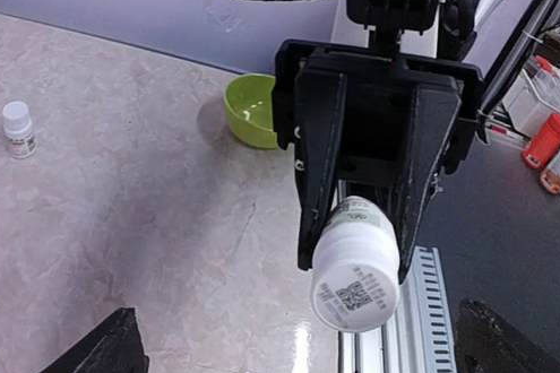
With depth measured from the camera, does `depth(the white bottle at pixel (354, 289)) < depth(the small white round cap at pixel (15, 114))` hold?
yes
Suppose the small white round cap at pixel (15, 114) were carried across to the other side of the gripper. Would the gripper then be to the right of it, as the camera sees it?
no
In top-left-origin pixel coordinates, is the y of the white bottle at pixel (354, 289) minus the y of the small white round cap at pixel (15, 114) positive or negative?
positive
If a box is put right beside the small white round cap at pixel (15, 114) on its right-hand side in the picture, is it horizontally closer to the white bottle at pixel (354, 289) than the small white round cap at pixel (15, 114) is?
yes
